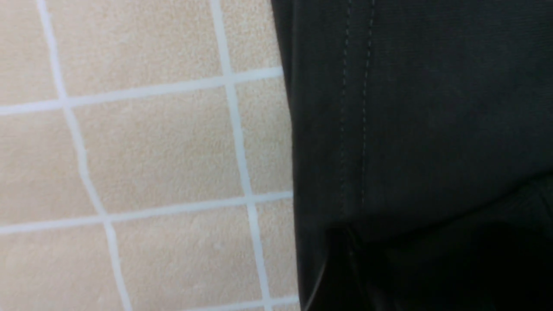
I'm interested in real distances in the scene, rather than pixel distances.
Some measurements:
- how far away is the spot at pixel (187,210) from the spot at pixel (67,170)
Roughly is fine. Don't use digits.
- Forty millimetres
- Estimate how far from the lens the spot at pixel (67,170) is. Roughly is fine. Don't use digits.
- One hundred twenty-four millimetres
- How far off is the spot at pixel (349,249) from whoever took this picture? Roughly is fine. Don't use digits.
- One hundred millimetres
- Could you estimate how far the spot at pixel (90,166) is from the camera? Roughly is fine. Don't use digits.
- One hundred twenty-four millimetres
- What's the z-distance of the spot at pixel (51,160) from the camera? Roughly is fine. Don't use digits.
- One hundred twenty-three millimetres
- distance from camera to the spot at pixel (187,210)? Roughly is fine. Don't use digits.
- One hundred twenty-seven millimetres
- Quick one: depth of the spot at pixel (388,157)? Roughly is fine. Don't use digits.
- One hundred seventeen millimetres
